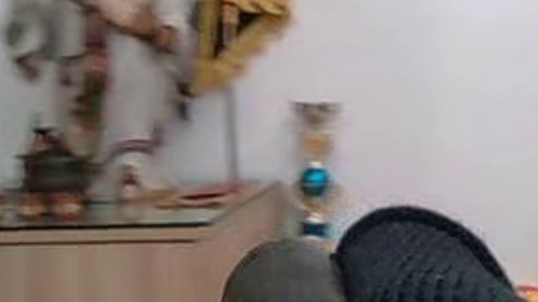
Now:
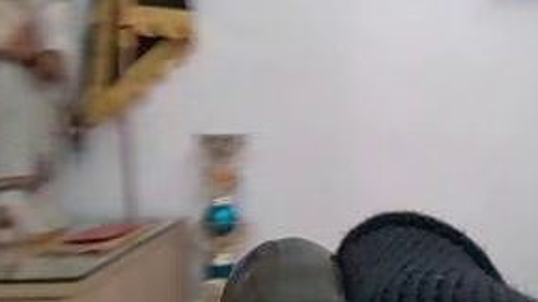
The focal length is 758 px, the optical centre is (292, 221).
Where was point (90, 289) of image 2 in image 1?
[213, 236]
